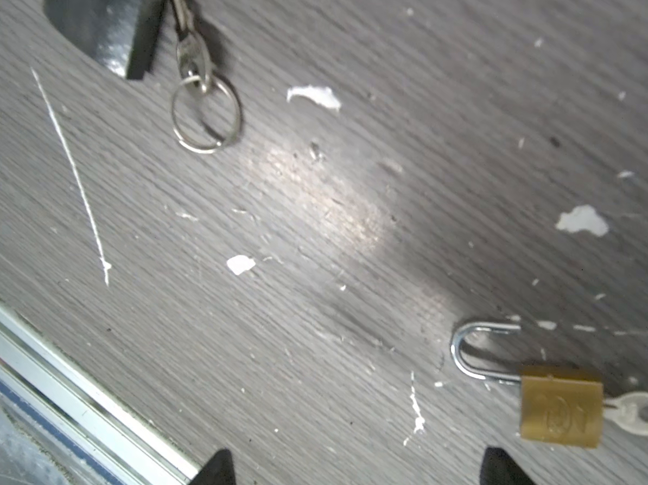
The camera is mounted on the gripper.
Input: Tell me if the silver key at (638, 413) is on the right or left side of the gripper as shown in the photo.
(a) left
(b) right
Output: (b)
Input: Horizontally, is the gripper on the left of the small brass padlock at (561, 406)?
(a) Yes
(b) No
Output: (a)
